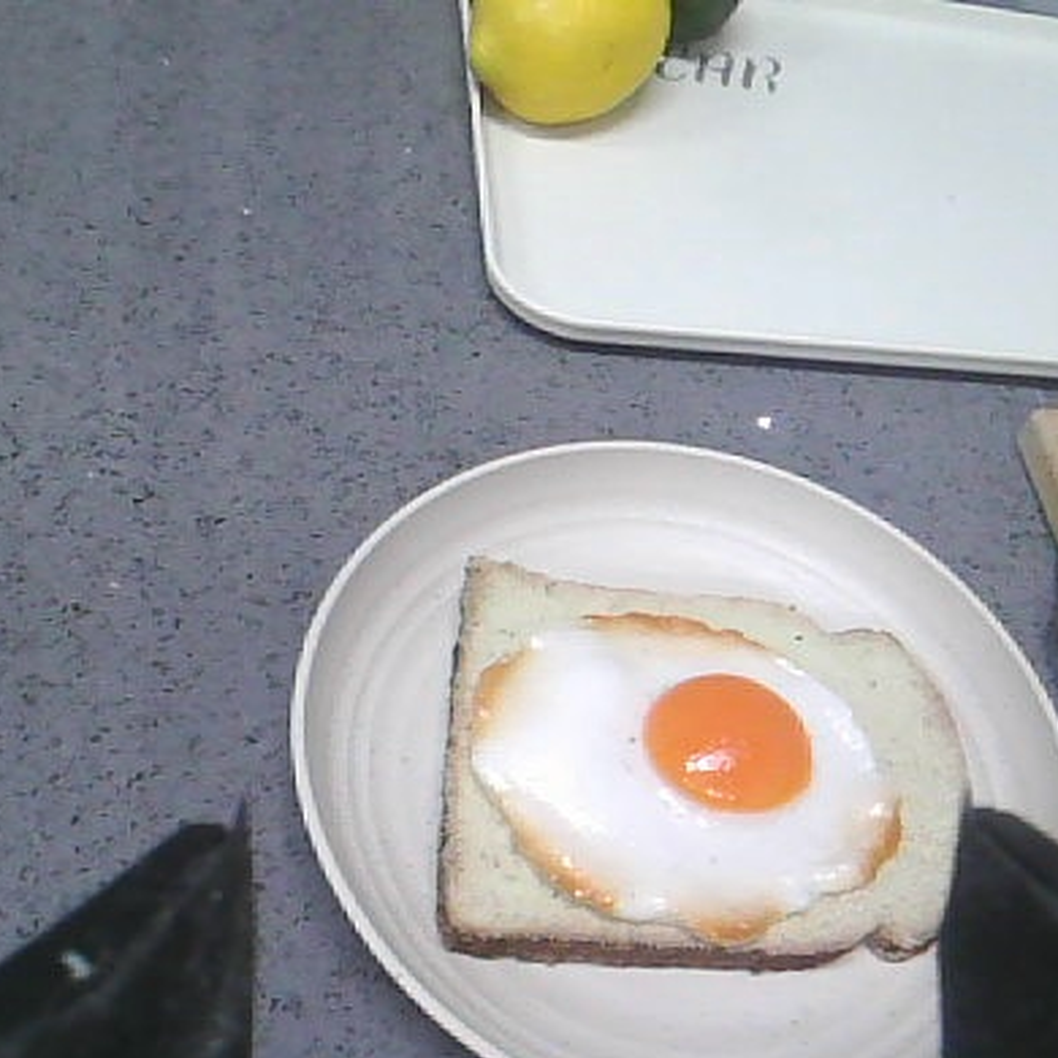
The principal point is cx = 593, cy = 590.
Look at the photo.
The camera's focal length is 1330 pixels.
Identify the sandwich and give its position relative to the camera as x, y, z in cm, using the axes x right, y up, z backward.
2.2, -4.2, -31.6

